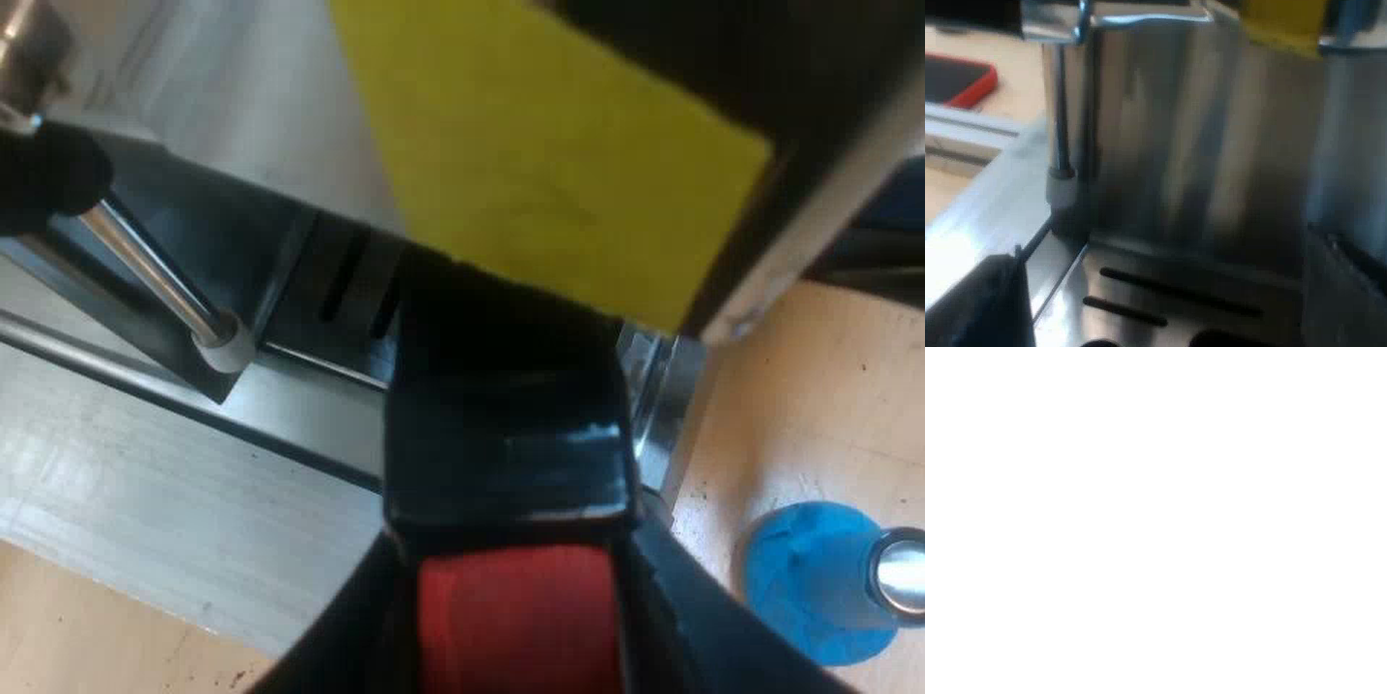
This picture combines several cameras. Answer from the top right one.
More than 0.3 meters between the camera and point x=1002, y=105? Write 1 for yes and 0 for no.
1
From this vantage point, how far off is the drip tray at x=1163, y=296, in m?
Around 0.226 meters.
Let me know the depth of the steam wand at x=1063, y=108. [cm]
The steam wand at x=1063, y=108 sits about 21.6 centimeters away.
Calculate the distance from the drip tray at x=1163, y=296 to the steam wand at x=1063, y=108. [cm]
The distance is about 8.0 centimeters.
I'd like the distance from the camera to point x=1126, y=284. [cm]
23.2 centimeters or so.
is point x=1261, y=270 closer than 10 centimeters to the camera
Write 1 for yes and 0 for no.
0
